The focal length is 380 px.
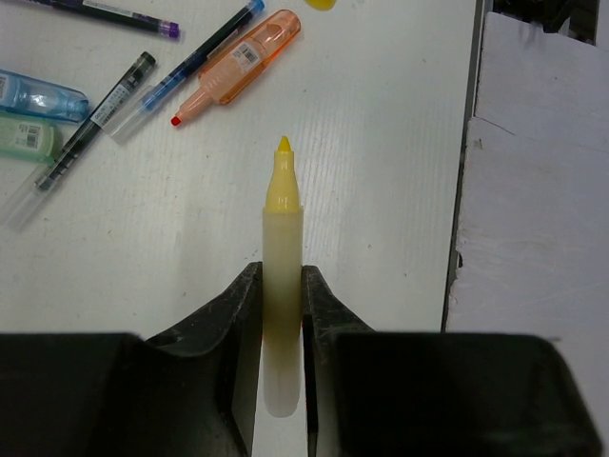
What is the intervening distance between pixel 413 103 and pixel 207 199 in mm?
176

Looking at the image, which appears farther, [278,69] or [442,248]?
[442,248]

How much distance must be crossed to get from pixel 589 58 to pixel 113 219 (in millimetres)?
422

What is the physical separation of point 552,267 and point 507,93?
15.5 centimetres

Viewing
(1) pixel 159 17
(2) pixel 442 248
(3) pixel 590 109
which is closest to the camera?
(1) pixel 159 17

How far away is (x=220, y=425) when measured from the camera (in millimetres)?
61

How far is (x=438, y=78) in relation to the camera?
299 mm

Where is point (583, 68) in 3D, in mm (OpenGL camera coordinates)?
(257, 147, -332)

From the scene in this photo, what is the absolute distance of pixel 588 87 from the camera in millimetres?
332

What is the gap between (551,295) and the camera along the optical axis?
0.324 meters

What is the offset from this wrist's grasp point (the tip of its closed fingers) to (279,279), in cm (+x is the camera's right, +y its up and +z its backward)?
(-0.1, 0.0, 1.4)

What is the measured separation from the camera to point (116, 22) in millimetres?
243

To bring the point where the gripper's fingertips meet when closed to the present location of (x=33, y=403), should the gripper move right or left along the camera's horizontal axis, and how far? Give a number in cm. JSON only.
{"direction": "left", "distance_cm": 1.7}

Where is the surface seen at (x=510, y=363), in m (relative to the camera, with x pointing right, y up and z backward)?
(0.019, -0.012, -0.033)

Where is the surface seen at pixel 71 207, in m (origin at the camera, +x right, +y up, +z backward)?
(-0.147, 0.016, -0.241)

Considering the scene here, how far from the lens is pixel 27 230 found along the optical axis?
0.235 meters

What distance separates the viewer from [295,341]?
7.4cm

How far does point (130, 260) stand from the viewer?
0.249 meters

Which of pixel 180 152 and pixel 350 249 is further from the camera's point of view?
pixel 350 249

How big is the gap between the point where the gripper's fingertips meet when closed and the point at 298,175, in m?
0.138

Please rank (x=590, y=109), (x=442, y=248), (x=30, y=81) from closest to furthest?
(x=30, y=81) → (x=442, y=248) → (x=590, y=109)

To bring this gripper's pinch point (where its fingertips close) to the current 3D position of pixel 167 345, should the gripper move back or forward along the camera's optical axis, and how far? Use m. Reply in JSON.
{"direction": "back", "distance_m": 0.080}

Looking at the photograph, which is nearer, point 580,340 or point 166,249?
point 166,249

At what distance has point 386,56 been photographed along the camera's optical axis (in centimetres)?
28.9

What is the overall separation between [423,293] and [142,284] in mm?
210

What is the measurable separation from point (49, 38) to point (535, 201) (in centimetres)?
38.6

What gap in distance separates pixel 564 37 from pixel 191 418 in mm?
423
